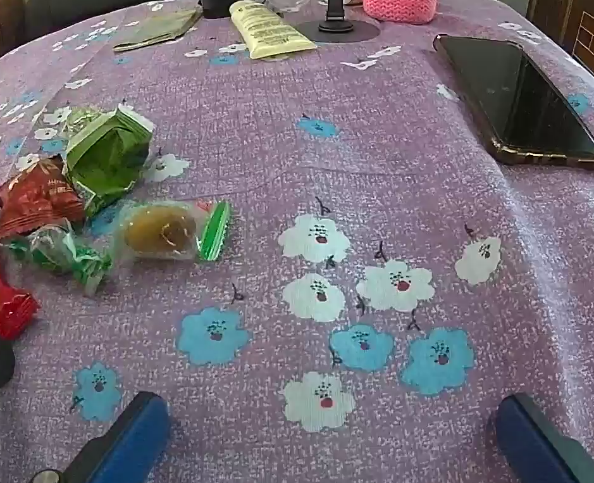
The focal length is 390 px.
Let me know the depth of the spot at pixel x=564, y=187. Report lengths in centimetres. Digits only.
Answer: 16.2
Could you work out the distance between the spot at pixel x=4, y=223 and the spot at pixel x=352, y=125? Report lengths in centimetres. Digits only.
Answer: 18.7
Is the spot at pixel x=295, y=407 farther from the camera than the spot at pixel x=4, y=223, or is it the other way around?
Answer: spot at pixel x=4, y=223
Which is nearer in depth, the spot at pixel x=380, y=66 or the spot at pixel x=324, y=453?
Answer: spot at pixel x=324, y=453
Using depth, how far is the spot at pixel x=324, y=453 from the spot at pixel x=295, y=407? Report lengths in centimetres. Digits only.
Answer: 1.7
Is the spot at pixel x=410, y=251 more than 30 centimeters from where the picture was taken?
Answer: No.
